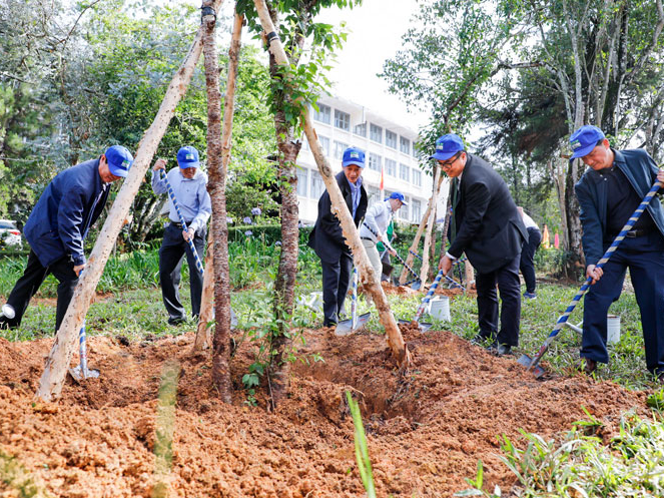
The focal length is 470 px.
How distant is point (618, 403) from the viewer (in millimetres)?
2453

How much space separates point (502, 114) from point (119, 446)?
13850mm

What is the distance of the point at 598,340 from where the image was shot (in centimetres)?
323

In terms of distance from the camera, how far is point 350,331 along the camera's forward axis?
4.40 m

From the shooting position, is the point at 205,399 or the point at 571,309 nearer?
the point at 205,399

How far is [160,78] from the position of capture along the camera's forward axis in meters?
10.1

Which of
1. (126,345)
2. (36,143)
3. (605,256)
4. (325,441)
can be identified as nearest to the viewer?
(325,441)

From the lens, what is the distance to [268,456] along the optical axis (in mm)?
2073

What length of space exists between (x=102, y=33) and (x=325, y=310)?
40.0 feet

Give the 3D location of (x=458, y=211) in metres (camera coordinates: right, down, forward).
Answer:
(1.12, -0.33, 4.08)

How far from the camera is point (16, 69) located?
38.6ft

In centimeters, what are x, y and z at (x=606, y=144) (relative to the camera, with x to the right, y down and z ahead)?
(198, -75, 329)

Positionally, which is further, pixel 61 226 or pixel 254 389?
pixel 61 226

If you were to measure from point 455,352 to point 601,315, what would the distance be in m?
1.09

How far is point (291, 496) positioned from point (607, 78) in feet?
37.2

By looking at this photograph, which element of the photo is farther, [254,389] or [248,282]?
[248,282]

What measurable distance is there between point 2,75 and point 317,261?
9.69 meters

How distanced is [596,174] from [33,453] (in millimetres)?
3675

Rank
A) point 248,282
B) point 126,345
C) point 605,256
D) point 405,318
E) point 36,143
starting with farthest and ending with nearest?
point 36,143 > point 248,282 > point 405,318 > point 126,345 > point 605,256

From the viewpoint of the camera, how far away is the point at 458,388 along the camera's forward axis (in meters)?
2.94

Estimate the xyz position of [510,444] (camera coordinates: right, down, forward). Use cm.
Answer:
(78, 85, 201)

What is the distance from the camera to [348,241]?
10.4 feet

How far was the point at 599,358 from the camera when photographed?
3221 millimetres
